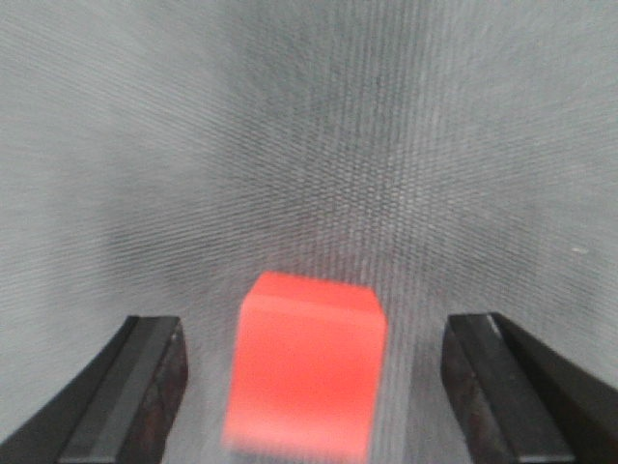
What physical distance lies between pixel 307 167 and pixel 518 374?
7.4 centimetres

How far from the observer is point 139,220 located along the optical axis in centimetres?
13.5

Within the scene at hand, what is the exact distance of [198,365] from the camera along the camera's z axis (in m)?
0.138

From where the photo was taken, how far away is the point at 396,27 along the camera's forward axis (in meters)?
0.132

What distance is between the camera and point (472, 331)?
0.103 meters

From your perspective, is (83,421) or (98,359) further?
(98,359)

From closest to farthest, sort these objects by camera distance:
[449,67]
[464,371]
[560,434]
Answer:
[560,434], [464,371], [449,67]

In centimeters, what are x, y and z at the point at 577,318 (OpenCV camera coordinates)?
(7.7, 2.9, 13.8)

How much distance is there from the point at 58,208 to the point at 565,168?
14.2cm

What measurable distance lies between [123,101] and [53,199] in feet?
0.111

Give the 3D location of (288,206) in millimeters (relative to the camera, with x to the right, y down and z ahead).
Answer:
(-6, -3, 135)

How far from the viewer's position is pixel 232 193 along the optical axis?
0.135m

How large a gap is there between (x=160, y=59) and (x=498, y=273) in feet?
0.368

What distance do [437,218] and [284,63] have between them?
0.201 ft

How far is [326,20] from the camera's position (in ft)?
0.432

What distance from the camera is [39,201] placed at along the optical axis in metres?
0.134

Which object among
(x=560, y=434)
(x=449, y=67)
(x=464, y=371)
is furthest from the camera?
(x=449, y=67)

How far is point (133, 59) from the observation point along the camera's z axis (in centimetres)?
13.2

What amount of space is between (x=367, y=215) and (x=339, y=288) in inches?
0.90

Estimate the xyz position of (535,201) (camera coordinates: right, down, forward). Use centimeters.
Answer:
(6.4, -0.4, 13.5)

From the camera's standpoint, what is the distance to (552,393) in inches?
3.13

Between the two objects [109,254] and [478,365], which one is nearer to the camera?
[478,365]

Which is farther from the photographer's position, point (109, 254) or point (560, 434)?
point (109, 254)
